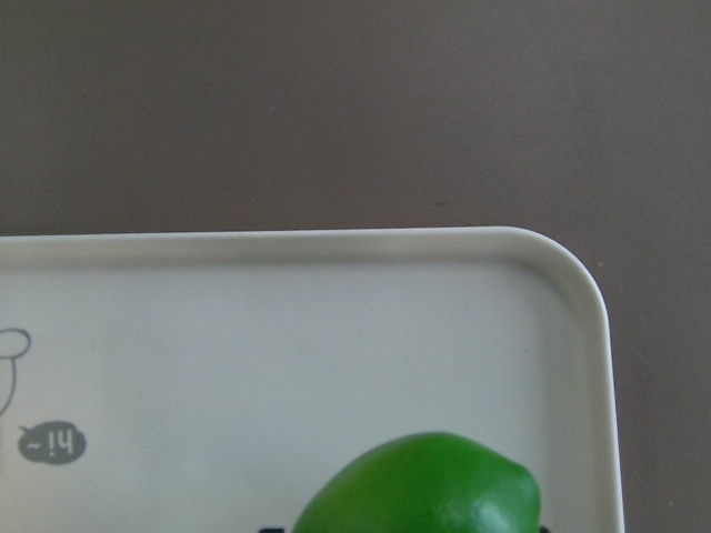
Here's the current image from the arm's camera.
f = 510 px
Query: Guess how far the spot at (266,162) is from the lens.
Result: approx. 21.0 cm
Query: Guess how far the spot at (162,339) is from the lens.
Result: approx. 19.9 cm
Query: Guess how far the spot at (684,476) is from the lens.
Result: approx. 17.1 cm
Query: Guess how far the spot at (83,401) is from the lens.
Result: approx. 19.9 cm
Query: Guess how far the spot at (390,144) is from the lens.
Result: approx. 20.5 cm
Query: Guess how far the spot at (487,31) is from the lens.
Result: approx. 20.9 cm
